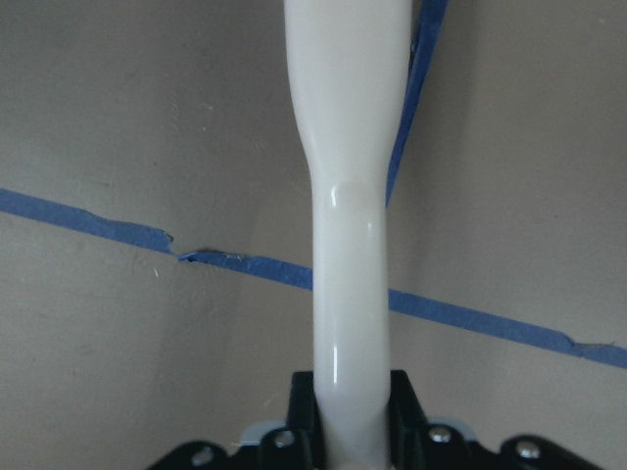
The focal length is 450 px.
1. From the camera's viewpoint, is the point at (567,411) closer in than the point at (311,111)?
No.
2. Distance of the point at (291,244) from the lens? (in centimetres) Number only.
20.3
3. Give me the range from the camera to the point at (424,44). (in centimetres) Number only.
18.7
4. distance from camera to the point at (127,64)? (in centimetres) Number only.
18.8
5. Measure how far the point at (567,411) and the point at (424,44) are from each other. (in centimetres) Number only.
18.6
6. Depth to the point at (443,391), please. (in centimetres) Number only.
21.7
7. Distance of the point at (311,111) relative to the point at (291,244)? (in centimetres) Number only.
7.8
